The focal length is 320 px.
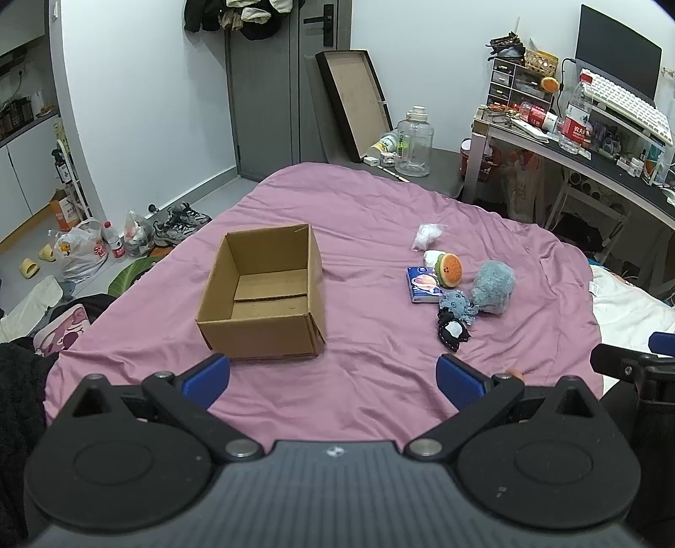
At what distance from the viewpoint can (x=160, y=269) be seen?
1.919 feet

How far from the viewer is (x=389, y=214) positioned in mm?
718

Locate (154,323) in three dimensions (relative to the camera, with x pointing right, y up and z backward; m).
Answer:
(-0.316, -0.075, -0.485)

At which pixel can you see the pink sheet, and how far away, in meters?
[359, 236], 0.654 meters

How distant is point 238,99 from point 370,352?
67.25 inches

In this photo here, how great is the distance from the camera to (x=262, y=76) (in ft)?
4.49

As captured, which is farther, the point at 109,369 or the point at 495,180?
the point at 495,180

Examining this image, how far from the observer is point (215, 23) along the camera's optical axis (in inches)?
43.37

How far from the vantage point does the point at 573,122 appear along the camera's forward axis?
52.3 centimetres

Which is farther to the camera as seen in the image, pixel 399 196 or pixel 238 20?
pixel 238 20

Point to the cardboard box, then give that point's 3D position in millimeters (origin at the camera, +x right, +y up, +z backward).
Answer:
[262, 295], at (-124, -25, -532)

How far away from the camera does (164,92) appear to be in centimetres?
117.7

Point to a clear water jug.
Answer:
[414,141]

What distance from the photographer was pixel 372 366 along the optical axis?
42.2 cm

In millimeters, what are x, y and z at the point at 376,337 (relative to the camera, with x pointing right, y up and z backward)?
(61, -83, -457)

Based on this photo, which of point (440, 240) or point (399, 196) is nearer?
point (440, 240)

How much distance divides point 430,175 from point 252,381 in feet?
2.79

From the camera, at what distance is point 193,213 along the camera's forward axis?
4.612ft

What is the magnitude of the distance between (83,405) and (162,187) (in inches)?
66.70

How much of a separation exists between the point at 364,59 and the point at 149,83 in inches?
39.44
